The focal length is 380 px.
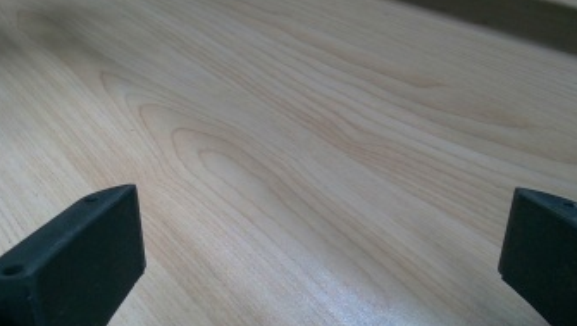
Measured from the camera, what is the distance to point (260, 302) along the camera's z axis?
175 mm

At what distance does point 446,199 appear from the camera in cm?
22.3

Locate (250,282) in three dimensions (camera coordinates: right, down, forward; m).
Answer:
(-0.019, 0.058, 0.182)

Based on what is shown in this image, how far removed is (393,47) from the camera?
0.35 meters

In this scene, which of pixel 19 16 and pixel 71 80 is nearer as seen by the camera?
pixel 71 80

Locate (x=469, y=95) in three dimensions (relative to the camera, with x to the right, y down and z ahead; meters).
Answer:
(0.144, -0.053, 0.299)

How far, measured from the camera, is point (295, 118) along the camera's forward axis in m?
0.28

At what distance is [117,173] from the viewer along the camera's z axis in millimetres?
234

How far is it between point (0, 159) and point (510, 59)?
1.347 ft

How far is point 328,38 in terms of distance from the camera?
0.36 metres

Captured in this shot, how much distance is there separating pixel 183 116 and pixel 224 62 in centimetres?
7.8

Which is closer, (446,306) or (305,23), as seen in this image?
(446,306)

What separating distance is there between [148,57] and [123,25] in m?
0.08

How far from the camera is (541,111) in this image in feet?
0.94

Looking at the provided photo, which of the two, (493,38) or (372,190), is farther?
(493,38)

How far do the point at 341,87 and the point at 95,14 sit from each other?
0.28 m

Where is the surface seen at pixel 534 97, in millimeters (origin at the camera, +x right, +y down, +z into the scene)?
(196, -52, 298)

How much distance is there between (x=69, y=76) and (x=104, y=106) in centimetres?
5.8

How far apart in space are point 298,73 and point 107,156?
6.42 inches

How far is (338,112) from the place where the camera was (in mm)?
280

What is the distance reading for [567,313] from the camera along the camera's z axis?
8.0 centimetres

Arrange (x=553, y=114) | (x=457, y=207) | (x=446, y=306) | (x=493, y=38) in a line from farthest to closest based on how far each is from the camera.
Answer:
1. (x=493, y=38)
2. (x=553, y=114)
3. (x=457, y=207)
4. (x=446, y=306)

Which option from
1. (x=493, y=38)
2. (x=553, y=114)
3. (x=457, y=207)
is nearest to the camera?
(x=457, y=207)
